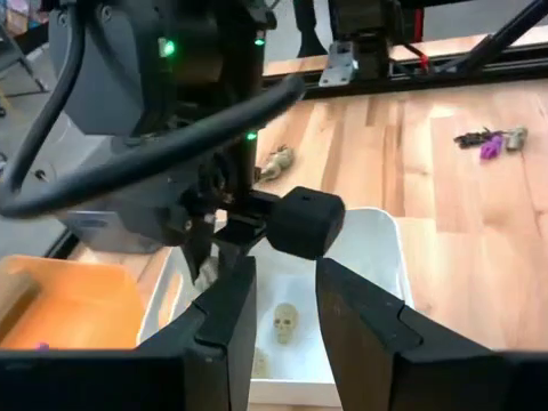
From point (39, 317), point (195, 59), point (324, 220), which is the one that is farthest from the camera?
point (39, 317)

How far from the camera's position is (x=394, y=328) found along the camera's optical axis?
0.217 ft

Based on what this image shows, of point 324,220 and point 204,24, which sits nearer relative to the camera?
point 204,24

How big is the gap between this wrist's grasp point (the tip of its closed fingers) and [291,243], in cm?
12.1

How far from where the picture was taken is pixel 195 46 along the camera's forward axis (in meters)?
0.17

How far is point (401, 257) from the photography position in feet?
0.89

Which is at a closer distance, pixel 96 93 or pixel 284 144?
pixel 96 93

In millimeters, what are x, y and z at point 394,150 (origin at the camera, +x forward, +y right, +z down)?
(492, 156, -72)

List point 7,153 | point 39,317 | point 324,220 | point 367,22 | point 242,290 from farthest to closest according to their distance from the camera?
point 7,153
point 367,22
point 39,317
point 324,220
point 242,290

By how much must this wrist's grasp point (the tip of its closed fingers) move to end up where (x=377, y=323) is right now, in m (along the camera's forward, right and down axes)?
(-0.041, 0.015, 0.002)

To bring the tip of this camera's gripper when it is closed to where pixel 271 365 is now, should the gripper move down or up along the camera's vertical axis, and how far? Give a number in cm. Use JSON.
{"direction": "down", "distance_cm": 11.5}

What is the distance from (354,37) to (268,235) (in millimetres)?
447

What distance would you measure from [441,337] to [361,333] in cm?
1.5

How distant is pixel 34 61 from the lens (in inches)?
176.30

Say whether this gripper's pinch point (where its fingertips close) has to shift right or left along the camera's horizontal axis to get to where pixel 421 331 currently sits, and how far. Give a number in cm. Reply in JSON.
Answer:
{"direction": "right", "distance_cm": 2.2}

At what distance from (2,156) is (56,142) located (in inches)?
19.61

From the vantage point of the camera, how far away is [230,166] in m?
0.24

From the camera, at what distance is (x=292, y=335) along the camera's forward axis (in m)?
0.33

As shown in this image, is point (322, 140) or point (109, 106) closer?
point (109, 106)

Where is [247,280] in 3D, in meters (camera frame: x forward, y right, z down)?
(0.087, -0.006, 0.018)

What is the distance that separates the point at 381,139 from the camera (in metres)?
0.52

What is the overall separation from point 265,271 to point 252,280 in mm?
290

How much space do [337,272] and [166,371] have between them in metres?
0.07

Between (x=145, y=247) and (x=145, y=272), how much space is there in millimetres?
30

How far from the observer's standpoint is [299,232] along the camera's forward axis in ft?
0.74

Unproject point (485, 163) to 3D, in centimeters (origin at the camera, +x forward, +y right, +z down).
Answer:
(43.8, 24.3, -4.8)

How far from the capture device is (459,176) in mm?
431
